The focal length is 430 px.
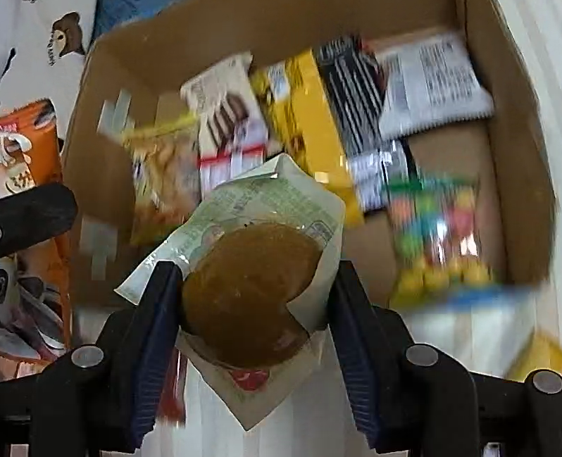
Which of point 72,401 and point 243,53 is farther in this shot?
point 243,53

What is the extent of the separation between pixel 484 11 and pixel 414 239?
17.3 centimetres

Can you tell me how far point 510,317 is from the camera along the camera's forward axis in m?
0.297

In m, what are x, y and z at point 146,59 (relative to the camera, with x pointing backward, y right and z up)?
(-0.435, -0.148, 0.183)

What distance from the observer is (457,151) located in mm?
330

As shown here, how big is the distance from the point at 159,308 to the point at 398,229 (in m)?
0.255

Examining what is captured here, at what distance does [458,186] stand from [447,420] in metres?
0.278

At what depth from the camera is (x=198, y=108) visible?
0.418 m

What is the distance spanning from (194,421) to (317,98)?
12.37 inches

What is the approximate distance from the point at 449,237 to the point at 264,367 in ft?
0.764

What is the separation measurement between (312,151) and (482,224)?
146 millimetres

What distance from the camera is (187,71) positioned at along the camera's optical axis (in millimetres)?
448

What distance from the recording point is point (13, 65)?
109.6cm

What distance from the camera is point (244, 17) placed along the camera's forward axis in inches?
14.81

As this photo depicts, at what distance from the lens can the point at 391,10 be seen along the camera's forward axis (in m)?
0.349

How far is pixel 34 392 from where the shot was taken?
2.51 inches

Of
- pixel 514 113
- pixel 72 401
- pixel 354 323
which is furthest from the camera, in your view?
pixel 514 113

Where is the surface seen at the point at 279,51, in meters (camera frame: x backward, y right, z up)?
(-0.412, 0.000, 0.177)

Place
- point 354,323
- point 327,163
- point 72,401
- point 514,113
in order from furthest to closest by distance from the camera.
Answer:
point 327,163 → point 514,113 → point 354,323 → point 72,401

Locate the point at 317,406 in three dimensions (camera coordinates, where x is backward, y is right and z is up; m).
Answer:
(-0.337, 0.031, -0.147)

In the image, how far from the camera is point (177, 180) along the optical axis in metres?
0.406

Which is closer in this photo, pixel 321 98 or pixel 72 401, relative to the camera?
pixel 72 401
